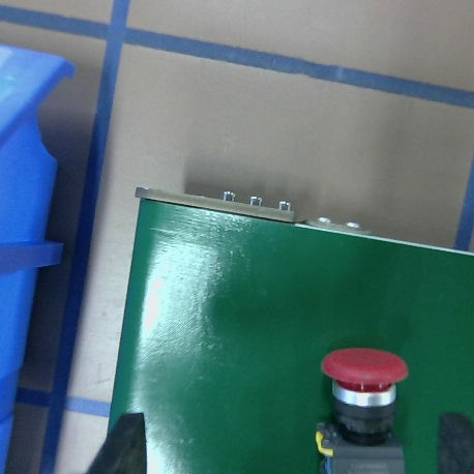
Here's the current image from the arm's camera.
- Is the tool tip left of the red-capped button seen at [361, 369]? True or false?
- True
- How far forward must the end effector still travel before its fingertips come level with the red-capped button seen at [361, 369], in inches? Roughly is fine.
- 4 inches
